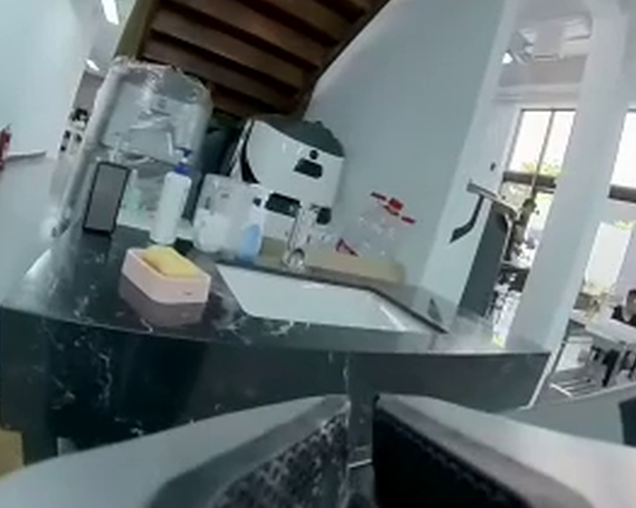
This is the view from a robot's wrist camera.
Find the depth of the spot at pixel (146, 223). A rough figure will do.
Its depth is about 54 inches.
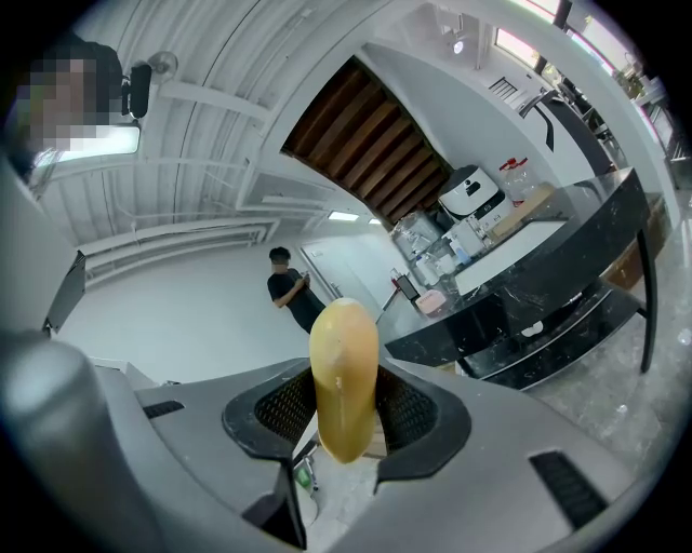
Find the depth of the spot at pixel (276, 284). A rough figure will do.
Its depth is about 72 inches.
